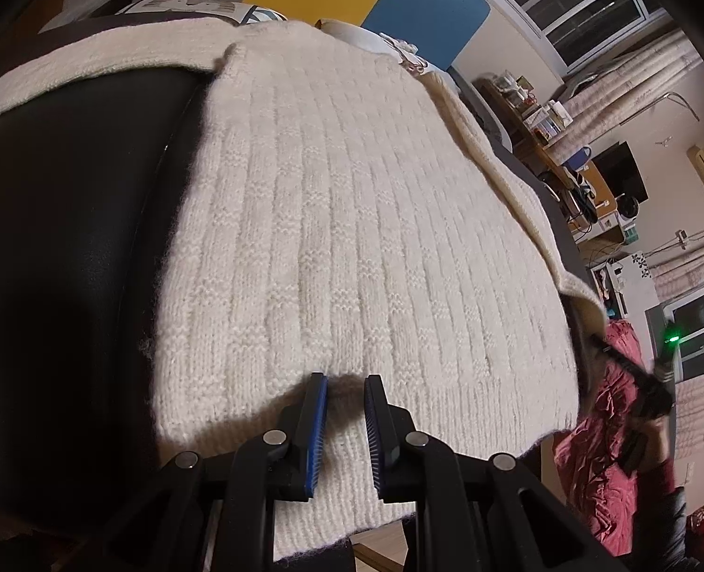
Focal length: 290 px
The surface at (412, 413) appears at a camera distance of 13.8 centimetres.
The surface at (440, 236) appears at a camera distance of 20.2 centimetres.
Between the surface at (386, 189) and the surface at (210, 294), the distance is 13.6 centimetres.
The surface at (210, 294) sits 11.0 centimetres from the camera.
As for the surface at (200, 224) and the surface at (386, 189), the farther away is the surface at (386, 189).
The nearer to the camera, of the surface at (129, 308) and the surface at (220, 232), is the surface at (129, 308).
